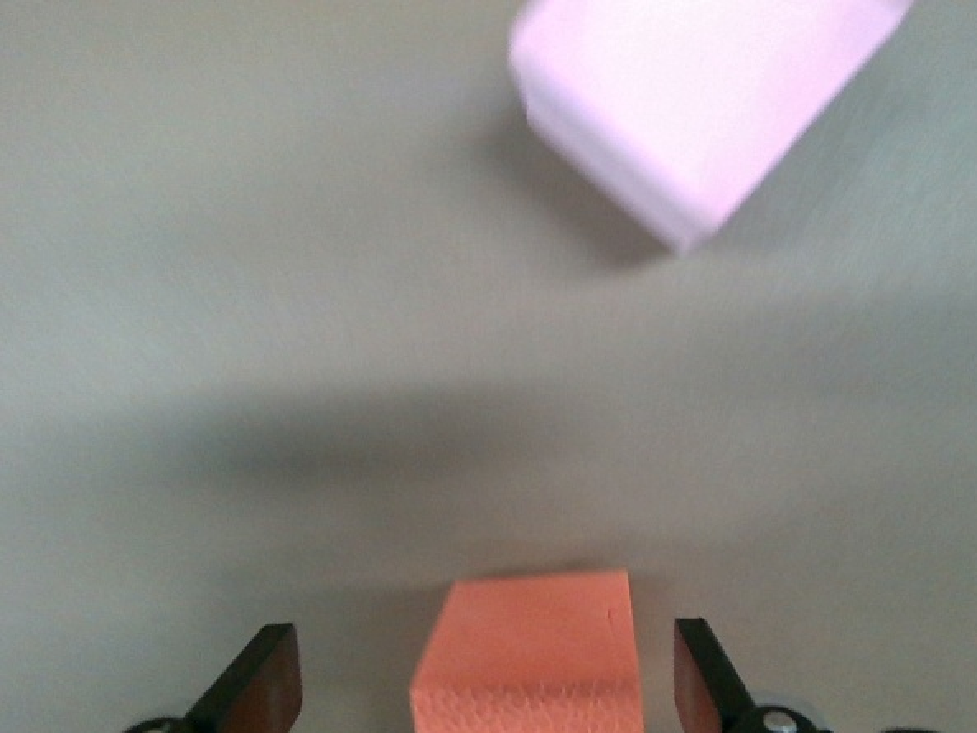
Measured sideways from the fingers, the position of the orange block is 9 millimetres right.
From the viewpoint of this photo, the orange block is 156 millimetres away.
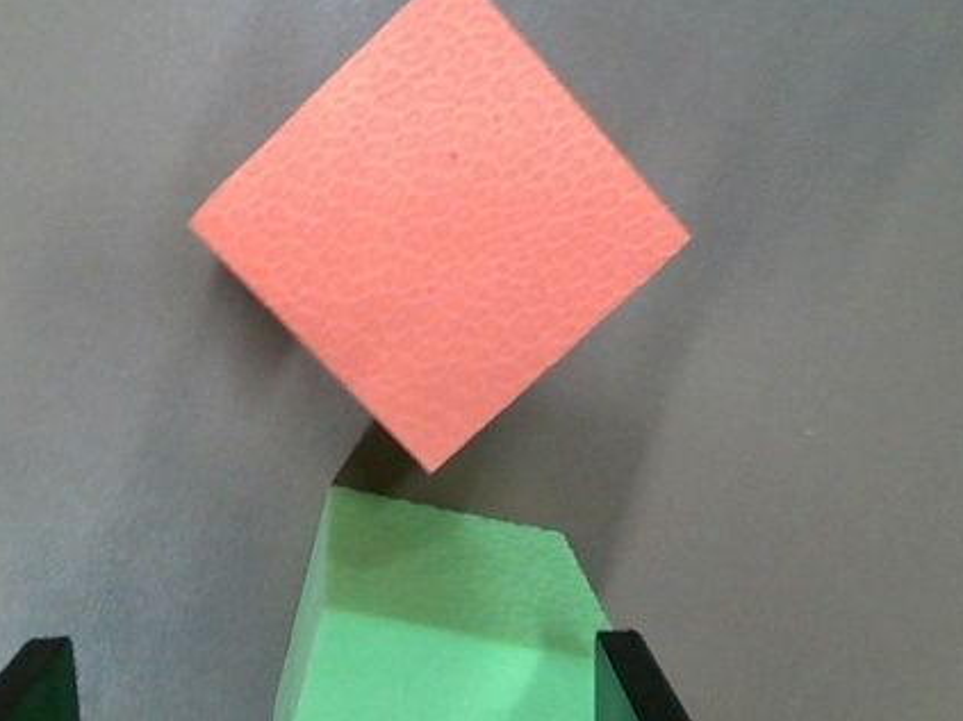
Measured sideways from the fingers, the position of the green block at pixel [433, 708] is 17 millimetres right.
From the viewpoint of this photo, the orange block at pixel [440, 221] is 140 millimetres away.
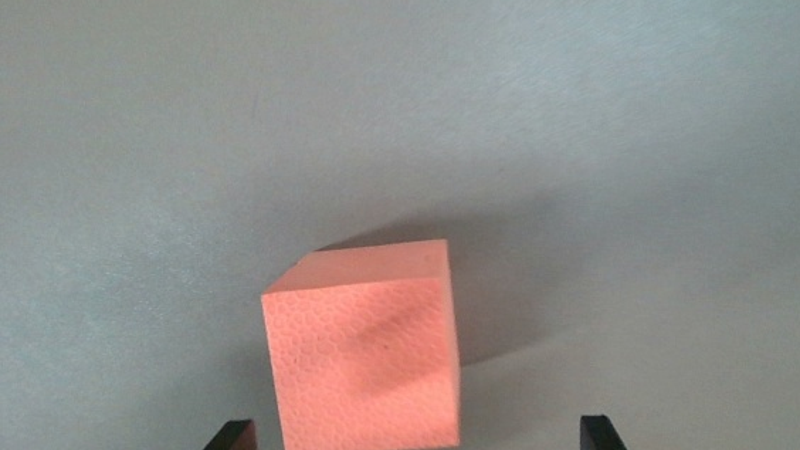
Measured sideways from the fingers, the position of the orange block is 20 millimetres left.
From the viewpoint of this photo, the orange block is 173 millimetres away.
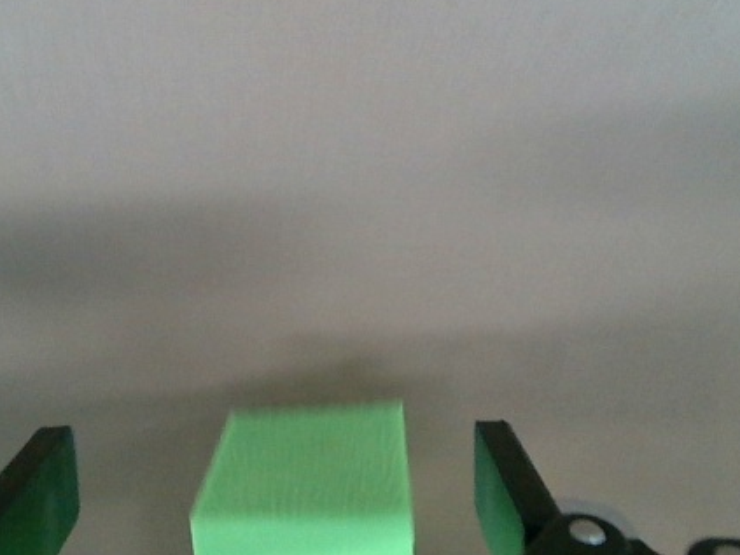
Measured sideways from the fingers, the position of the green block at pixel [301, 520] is 5 millimetres right.
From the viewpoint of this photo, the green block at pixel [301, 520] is 173 millimetres away.
